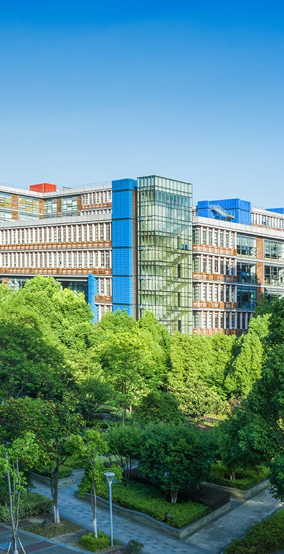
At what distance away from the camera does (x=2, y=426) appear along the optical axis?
31894 mm

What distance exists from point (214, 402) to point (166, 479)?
720 inches

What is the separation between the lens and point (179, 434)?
34.2 metres

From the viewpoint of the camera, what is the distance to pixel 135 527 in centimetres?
3193

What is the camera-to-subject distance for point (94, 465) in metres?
30.5

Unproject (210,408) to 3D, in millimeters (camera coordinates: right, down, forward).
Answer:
(5413, 10342, 50349)

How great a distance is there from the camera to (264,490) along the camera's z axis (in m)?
38.6

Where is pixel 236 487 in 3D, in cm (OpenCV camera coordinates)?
(552, 1232, 3732)

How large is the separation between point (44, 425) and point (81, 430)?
4665 millimetres

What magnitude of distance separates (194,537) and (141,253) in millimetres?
46629

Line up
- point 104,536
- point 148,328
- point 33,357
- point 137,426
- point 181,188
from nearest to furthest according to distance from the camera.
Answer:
point 104,536 < point 137,426 < point 33,357 < point 148,328 < point 181,188

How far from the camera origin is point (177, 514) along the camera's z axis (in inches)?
1253

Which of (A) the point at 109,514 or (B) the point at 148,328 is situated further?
(B) the point at 148,328

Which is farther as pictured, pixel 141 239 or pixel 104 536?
pixel 141 239

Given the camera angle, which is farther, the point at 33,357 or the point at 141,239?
the point at 141,239

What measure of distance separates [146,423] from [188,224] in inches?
1505

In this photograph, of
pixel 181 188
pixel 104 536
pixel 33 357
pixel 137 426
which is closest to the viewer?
pixel 104 536

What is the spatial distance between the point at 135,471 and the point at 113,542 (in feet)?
32.4

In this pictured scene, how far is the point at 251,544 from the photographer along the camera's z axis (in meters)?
28.0

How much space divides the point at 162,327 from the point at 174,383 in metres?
13.1

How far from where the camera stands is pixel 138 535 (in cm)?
3076

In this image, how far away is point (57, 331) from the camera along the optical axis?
6000 centimetres

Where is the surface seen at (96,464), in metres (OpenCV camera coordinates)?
(-2.19, 8.98, 30.49)
